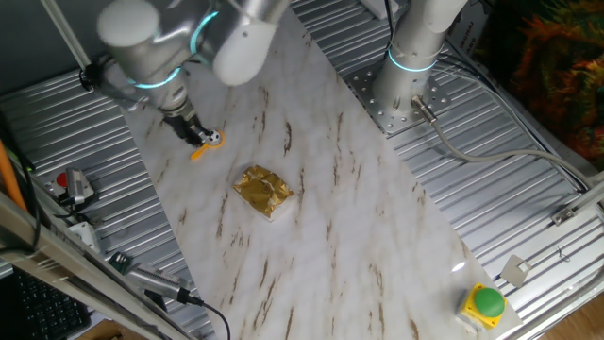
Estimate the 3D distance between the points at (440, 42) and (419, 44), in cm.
5.5
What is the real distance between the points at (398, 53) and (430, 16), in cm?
15.1
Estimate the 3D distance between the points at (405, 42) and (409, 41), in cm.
1.3
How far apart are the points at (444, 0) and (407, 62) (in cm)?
20.6
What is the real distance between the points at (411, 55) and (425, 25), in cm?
9.9
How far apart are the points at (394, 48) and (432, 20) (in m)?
0.146
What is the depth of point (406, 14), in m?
0.987
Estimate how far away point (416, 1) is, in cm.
92.5
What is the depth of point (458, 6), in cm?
92.5
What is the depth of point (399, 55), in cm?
106.6
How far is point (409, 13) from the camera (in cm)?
97.4
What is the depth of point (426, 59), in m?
1.055
